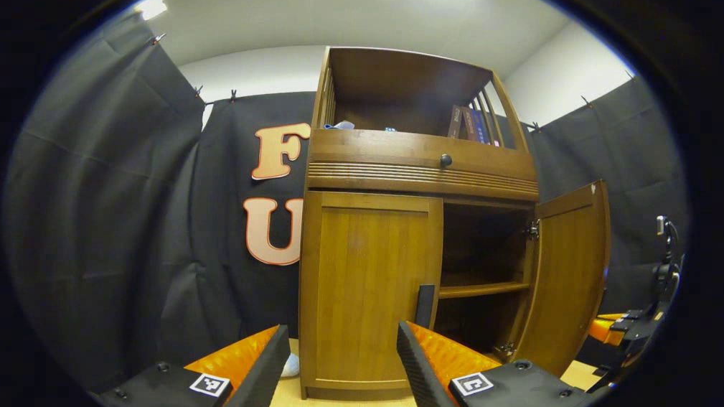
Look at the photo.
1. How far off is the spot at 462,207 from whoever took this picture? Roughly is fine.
roughly 0.50 meters
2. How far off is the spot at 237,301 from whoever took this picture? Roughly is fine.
roughly 0.85 meters
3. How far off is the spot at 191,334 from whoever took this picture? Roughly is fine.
roughly 0.62 meters
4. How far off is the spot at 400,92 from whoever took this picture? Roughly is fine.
roughly 0.80 meters
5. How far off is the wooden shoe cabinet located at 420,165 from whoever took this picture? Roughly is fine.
roughly 0.47 meters
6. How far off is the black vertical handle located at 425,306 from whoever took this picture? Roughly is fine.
roughly 0.39 meters
